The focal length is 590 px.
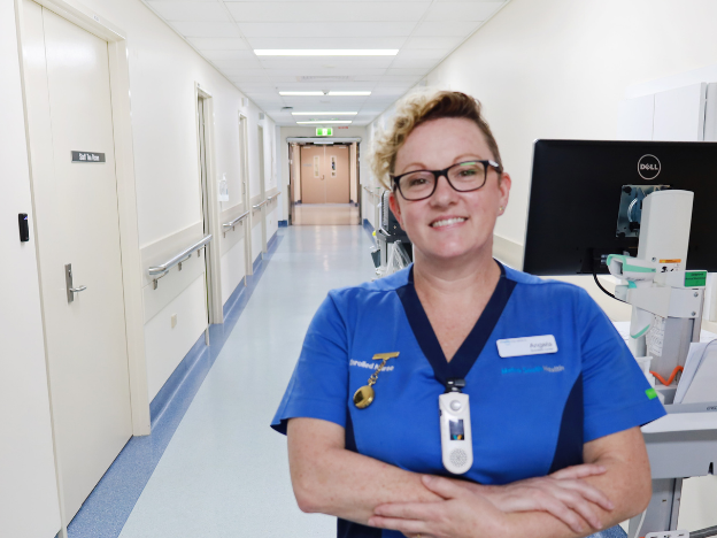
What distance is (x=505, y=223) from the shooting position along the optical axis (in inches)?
163

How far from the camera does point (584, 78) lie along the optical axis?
2847 mm

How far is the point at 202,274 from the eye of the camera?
5.03m

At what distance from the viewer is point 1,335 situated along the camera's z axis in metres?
1.89

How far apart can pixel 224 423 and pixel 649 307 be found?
2.52 meters

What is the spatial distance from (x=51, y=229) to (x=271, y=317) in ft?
11.7

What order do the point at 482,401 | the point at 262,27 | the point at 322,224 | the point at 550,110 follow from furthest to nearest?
the point at 322,224 → the point at 262,27 → the point at 550,110 → the point at 482,401

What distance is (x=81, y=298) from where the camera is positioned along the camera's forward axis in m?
2.59

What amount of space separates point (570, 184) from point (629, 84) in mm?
1184

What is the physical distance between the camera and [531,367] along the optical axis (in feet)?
3.60

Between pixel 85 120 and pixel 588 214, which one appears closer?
pixel 588 214

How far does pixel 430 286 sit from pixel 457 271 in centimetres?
7

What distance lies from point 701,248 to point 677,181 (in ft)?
0.72

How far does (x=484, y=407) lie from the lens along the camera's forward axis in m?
1.06

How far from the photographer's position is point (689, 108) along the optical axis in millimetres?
1990

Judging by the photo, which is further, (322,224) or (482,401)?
(322,224)

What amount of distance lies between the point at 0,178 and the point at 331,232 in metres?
11.0

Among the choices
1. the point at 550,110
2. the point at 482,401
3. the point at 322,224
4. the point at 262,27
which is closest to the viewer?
the point at 482,401

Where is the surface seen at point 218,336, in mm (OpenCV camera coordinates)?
(-1239, 596, 5212)

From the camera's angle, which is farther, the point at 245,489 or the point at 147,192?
the point at 147,192

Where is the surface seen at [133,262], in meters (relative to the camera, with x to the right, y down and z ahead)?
(-1.21, -0.03, 3.16)

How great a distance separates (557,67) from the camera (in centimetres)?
315

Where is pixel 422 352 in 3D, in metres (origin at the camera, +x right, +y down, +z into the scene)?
(0.12, 0.16, 1.12)
